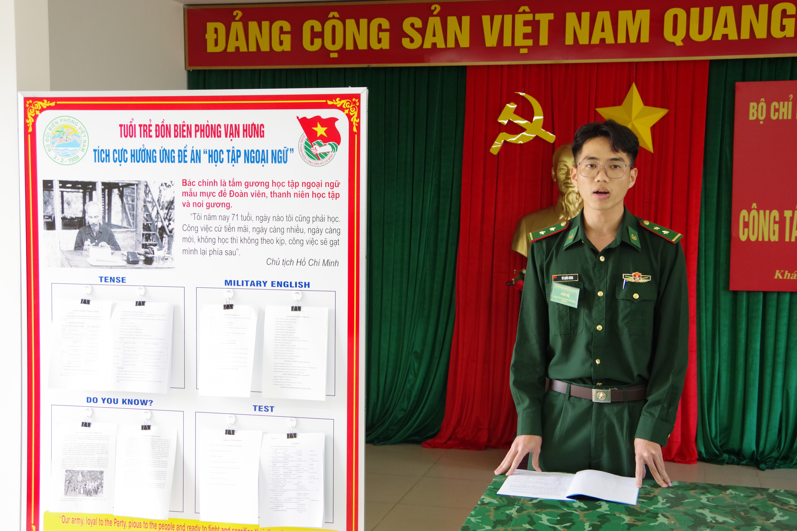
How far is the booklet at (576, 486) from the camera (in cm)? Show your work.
Edge pixels: (505, 479), (638, 488)
Actual size ≈ 36.6 cm
Apparent size = sqrt((638 - 505)^2 + (488 - 479)^2) = 133 px
Focal length ≈ 1190 px
Depth = focal length * actual size / apparent size = 1190 * 36.6 / 133 = 327.5 cm
